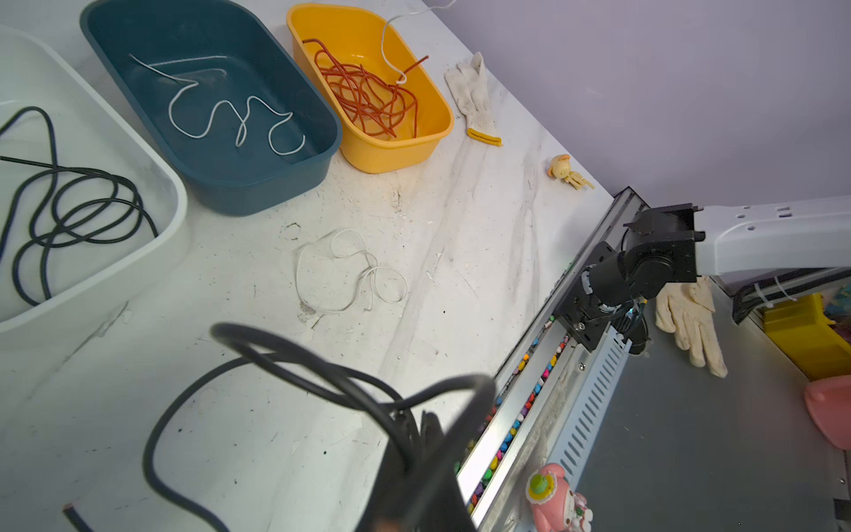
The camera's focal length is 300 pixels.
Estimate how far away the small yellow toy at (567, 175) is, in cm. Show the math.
True size ≈ 7.7 cm
Edge pixels: (553, 158), (578, 189)
Apparent size = √((578 - 553)² + (189 - 158)²) = 40 px
Depth = focal length × true size / apparent size = 300 × 7.7 / 40 = 57.8 cm
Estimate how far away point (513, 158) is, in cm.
53.9
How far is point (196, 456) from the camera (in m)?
0.227
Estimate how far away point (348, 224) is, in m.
0.359
